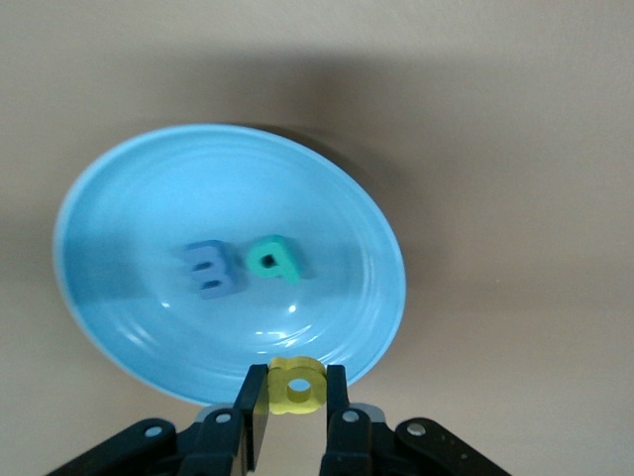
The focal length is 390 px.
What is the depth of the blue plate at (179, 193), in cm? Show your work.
True size ~ 18.5 cm
Edges: (61, 286), (392, 234)
Size in pixels = sqrt((392 - 61)**2 + (286 - 234)**2) = 335 px
Depth = focal length * true size / size in pixels = 390 * 18.5 / 335 = 21.5 cm
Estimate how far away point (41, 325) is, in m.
0.263
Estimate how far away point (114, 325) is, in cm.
23.7
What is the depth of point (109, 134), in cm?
20.0
